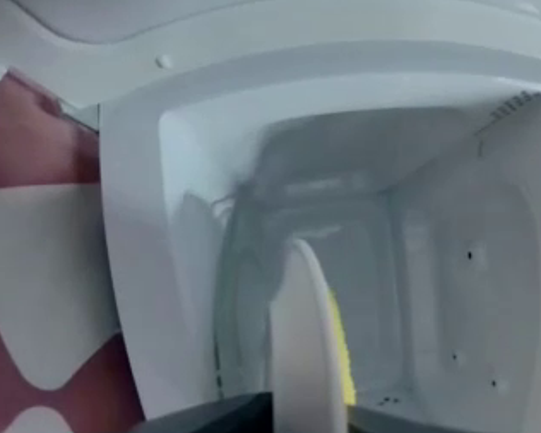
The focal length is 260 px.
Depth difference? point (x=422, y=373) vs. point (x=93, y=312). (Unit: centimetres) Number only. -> 17.8
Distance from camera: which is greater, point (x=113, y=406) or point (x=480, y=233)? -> point (x=480, y=233)
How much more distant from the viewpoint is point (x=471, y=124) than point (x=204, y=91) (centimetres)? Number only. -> 4.2
